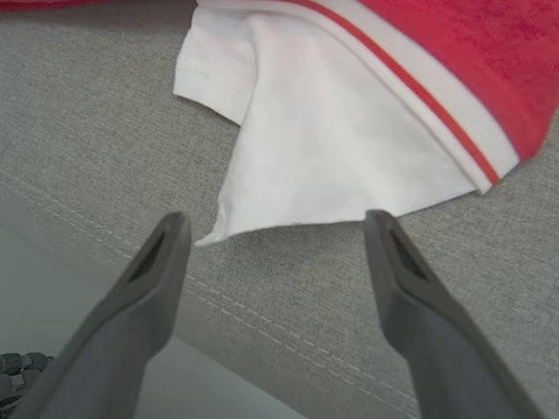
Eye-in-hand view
(1) depth of the spot at pixel x=29, y=108
Answer in m. A rough figure will do.
Solution: Approximately 0.24 m.
(2) Compare the depth of the spot at pixel x=41, y=216 and the spot at pixel x=491, y=356. Which is farther?
Solution: The spot at pixel x=41, y=216.
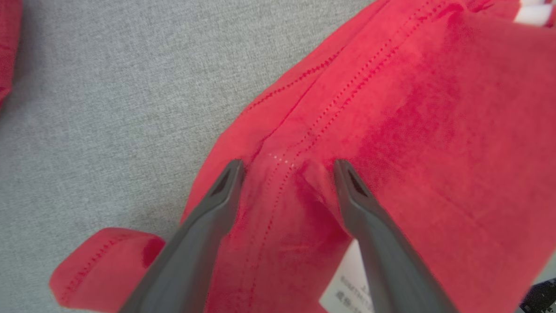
(3) depth of the spot at pixel x=84, y=167
Answer in m. A rough figure will do.
Solution: Approximately 0.14 m.
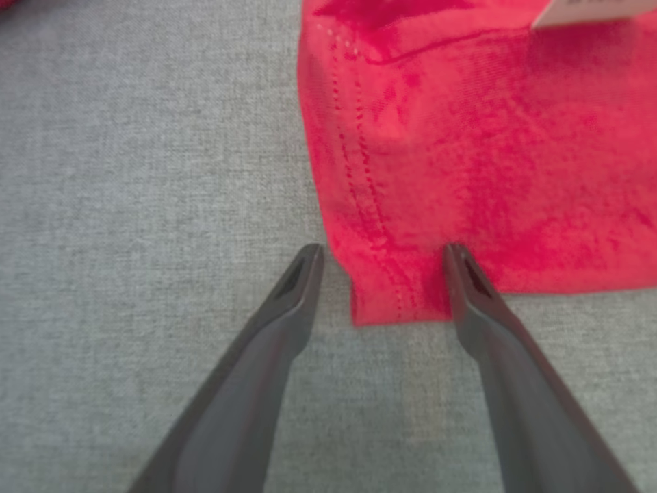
(4) depth of the spot at pixel x=321, y=289
Answer in m. A rough figure will do.
Solution: Approximately 0.10 m.
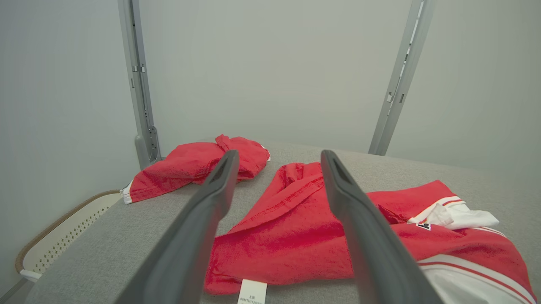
(5) depth of the spot at pixel x=288, y=291
Answer in m. A rough figure will do.
Solution: Approximately 0.23 m.
